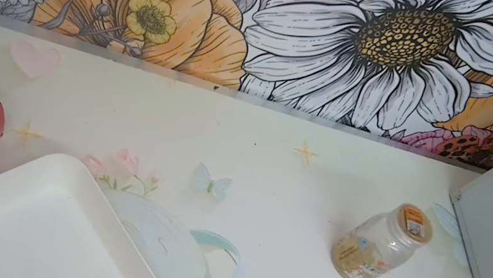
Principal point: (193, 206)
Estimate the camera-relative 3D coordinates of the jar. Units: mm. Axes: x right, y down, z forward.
[195, 38, 414]
